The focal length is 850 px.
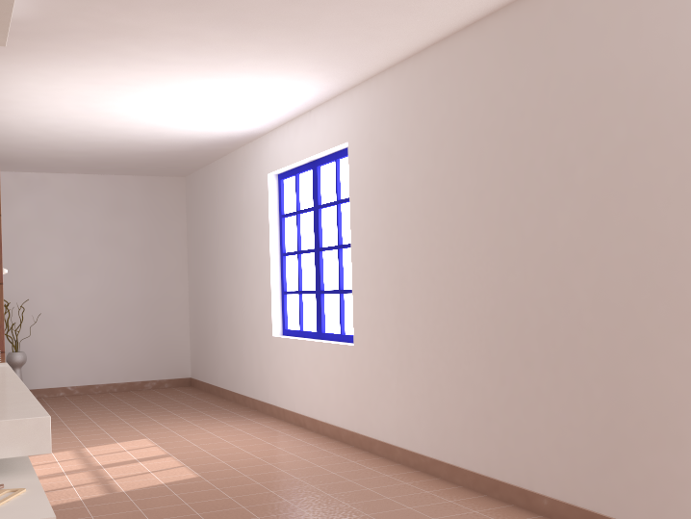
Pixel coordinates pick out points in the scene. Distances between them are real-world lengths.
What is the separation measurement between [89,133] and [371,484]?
4.22m

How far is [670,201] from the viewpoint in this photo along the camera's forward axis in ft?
10.7

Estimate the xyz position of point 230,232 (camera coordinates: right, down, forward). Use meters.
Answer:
(-1.16, -0.27, 8.67)

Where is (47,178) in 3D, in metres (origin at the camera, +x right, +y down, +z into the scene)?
(-3.32, -0.90, 9.71)

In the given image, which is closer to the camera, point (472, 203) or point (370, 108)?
point (472, 203)

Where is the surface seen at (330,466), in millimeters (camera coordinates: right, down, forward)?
(-93, 1298, 5327)

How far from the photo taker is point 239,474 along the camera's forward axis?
5.20m

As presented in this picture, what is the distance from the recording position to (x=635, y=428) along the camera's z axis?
3.45 m

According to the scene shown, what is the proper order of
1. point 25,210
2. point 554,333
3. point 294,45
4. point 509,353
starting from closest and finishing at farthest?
1. point 554,333
2. point 509,353
3. point 294,45
4. point 25,210

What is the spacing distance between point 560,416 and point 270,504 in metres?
1.59

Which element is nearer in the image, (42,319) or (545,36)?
(545,36)

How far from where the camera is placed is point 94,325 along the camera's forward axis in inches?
387

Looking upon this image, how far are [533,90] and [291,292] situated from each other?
3753 millimetres

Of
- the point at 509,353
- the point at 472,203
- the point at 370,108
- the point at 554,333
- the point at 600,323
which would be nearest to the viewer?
the point at 600,323

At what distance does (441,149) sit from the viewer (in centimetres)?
486

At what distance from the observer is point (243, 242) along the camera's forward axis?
8292mm

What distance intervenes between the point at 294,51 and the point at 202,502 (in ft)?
8.47

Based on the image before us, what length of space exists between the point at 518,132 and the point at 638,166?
86 cm

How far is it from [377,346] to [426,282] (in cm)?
80

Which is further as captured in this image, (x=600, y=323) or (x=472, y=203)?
(x=472, y=203)

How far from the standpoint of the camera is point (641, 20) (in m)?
3.41

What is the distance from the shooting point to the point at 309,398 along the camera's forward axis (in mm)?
6768

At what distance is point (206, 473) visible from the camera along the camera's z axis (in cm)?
527
